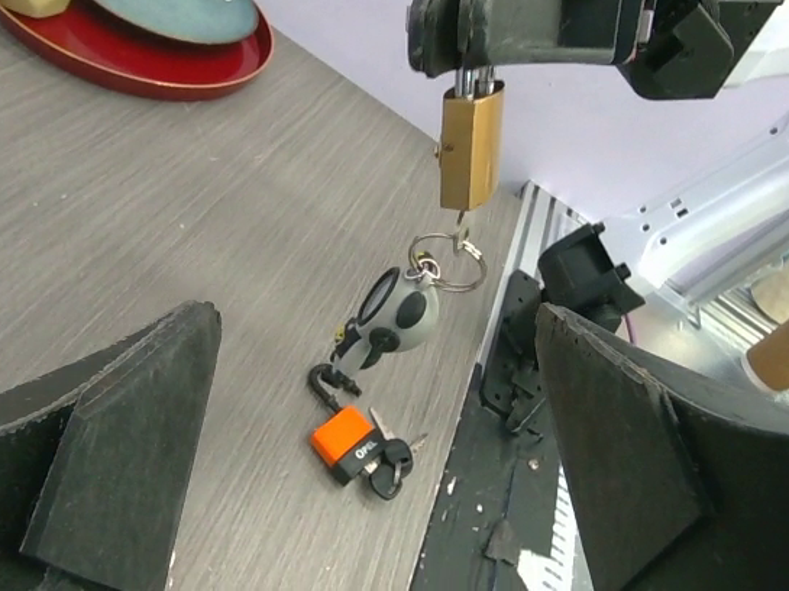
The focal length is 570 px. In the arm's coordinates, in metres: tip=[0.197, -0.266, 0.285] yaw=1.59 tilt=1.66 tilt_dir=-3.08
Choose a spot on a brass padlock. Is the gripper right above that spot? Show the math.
Brass padlock: pixel (471, 123)
Spot straight below the gripper: (172, 585)
Error right in the picture ≈ -0.003 m
Error up in the picture ≈ 0.014 m
Picture right, in the arm's axes = (cos(yaw), sin(yaw)) = (cos(1.59), sin(1.59)) = (-0.019, 1.000)
Picture up, in the arm's axes = (-sin(yaw), cos(yaw)) = (-1.000, -0.019)
Move = error right · picture right + error up · picture up = -0.003 · (-0.019, 1.000) + 0.014 · (-1.000, -0.019) = (-0.014, -0.003) m
Goal = tip + move = (0.197, -0.266) + (-0.014, -0.003) = (0.183, -0.269) m
Distance to move = √((-0.014)² + (-0.003)²) = 0.014 m
Lined up (within 0.02 m)? 0.014 < 0.02, so yes
